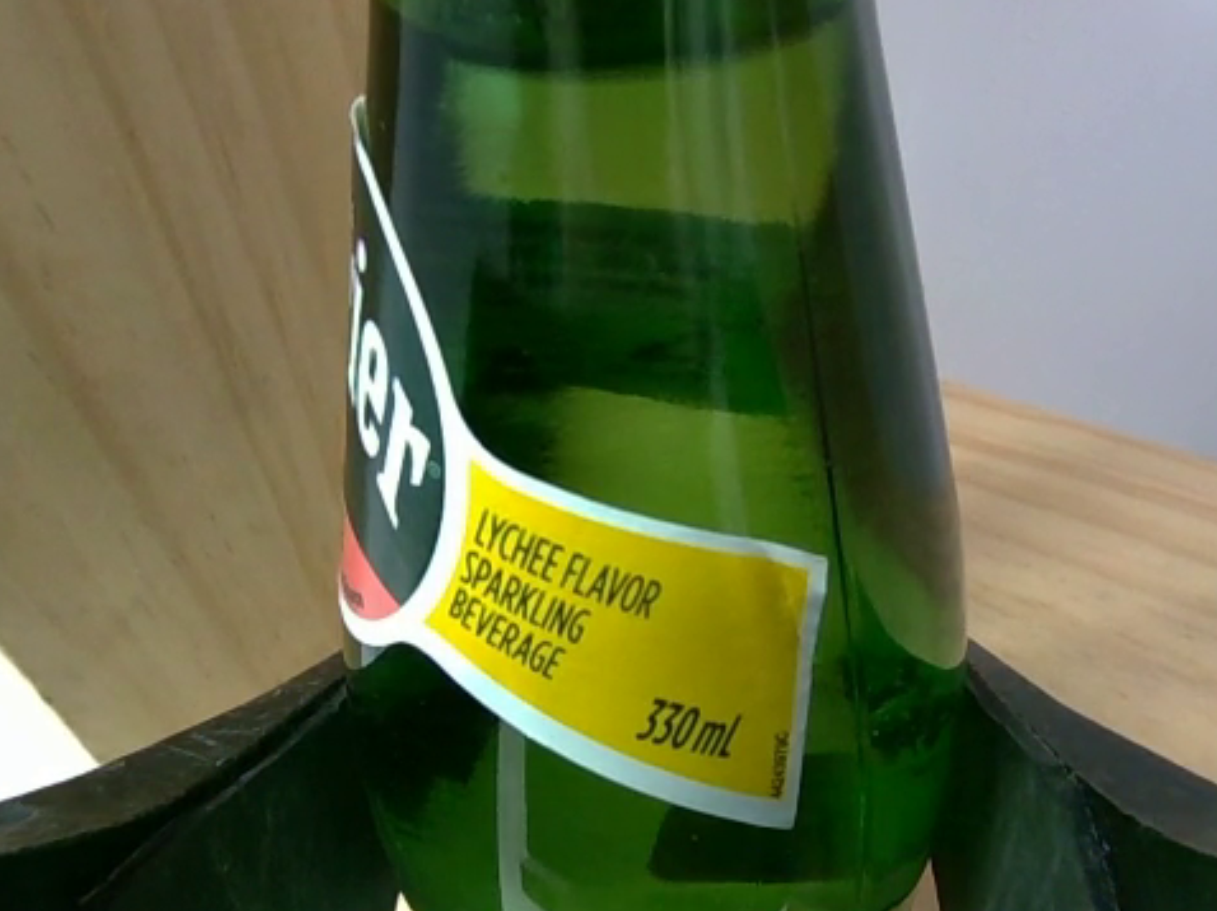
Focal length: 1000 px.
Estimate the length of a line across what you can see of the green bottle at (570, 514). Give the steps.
Actual size: about 6.0 cm
Edge pixels: (347, 514), (956, 514)
Apparent size = 956 - 347 = 609 px
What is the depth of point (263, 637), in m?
0.165
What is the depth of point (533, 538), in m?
0.083
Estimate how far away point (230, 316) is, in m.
0.138
